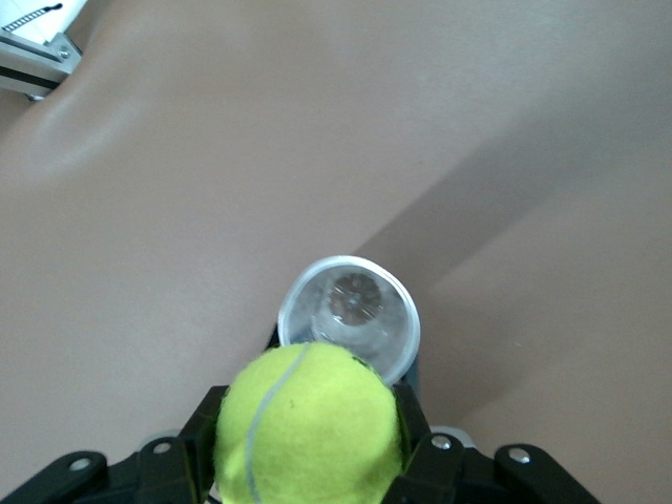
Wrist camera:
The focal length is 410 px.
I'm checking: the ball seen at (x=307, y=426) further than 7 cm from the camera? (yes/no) yes
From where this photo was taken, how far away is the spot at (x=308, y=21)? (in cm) 39 cm
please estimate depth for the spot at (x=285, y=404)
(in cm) 12 cm
